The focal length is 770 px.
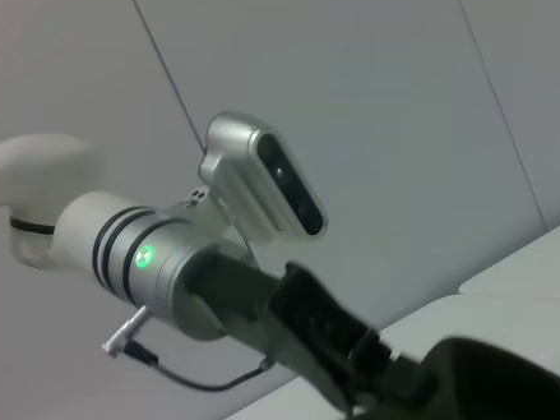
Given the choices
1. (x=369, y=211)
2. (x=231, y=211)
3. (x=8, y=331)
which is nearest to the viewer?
(x=231, y=211)

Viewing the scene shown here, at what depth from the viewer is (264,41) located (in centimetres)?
88.4

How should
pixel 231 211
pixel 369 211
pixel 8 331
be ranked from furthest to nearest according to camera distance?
pixel 369 211 > pixel 8 331 > pixel 231 211

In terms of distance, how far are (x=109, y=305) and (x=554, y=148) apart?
0.614m

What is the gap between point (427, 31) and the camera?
960 millimetres

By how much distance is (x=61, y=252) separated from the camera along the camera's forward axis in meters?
0.535

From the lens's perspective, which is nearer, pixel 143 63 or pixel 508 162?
pixel 143 63

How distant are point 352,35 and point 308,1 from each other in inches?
2.57

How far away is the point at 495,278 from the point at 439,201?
12.1cm

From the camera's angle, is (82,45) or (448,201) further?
(448,201)

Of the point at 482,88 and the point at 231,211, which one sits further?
the point at 482,88

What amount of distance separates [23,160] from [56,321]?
27.6cm

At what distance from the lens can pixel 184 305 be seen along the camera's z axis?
18.54 inches

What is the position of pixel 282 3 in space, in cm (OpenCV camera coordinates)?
(0.4, -23.3, 89.3)

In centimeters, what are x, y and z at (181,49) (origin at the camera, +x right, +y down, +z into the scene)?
(-10.4, -17.2, 85.1)

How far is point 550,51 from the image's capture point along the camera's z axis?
1.024m

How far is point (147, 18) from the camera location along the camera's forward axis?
0.840 metres

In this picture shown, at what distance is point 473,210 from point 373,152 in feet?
0.531

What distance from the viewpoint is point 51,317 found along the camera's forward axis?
0.794 meters

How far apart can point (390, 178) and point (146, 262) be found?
0.508 metres

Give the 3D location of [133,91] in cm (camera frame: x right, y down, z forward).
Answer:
(-15.2, -12.3, 83.2)

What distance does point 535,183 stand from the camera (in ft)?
3.336

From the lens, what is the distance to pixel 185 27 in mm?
853
